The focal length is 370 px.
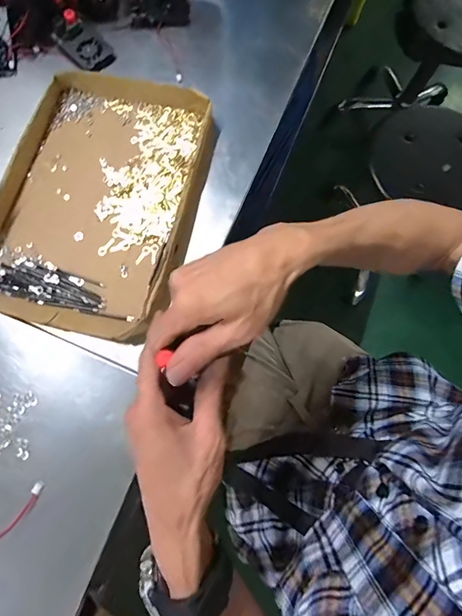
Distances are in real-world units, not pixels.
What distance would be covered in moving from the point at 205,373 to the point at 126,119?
1.264 feet

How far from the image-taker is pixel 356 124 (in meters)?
1.363

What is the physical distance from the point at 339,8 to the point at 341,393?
1459 millimetres

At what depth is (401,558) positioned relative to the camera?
281mm

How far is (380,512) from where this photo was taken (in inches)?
13.00

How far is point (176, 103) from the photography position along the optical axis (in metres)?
0.483

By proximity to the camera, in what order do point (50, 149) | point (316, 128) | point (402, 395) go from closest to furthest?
point (50, 149)
point (402, 395)
point (316, 128)

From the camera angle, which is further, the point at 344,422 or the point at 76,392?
the point at 344,422

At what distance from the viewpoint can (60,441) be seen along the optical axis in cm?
40.3

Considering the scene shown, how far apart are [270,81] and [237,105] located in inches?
2.67

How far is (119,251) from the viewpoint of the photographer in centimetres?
43.9

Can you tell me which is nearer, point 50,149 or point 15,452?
point 15,452

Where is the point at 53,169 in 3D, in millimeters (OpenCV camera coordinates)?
(-237, -185, 460)

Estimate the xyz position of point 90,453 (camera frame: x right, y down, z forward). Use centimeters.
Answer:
(-15.2, 15.1, 41.0)

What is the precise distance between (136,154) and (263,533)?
517mm

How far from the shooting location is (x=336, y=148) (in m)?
1.467

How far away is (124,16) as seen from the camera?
51.7 centimetres

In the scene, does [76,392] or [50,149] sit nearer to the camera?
[76,392]

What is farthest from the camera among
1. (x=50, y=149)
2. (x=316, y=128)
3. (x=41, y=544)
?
(x=316, y=128)

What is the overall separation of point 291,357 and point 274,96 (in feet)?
1.265

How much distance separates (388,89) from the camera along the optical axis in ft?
4.321

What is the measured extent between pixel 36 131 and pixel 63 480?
43.0 cm

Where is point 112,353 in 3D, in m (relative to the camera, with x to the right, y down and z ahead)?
(-0.135, 0.048, 0.420)
